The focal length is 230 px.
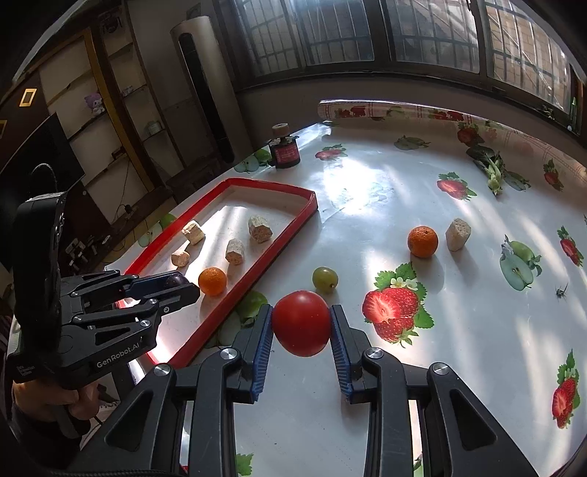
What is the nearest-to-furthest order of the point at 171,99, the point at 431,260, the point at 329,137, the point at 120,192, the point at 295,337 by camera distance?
the point at 295,337 → the point at 431,260 → the point at 329,137 → the point at 171,99 → the point at 120,192

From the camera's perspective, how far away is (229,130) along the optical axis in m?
1.72

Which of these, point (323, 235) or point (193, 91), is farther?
point (193, 91)

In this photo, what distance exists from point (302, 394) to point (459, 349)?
15.1cm

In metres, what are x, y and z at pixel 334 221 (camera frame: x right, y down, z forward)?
(0.048, -0.043, 0.307)

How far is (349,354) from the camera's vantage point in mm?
75

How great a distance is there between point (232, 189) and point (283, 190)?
0.414 ft

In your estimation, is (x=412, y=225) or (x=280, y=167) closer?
(x=412, y=225)

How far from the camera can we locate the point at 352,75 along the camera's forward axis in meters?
1.06

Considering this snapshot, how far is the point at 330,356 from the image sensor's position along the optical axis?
18.8cm

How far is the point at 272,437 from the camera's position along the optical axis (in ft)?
0.47

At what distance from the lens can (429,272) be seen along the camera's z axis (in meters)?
0.22

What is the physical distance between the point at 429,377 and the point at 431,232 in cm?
19.9

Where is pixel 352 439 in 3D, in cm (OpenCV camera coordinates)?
(4.3, 15.1, 13.3)

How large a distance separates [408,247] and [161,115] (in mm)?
2124

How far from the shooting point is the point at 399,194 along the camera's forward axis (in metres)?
0.32

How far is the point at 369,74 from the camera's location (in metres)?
0.99
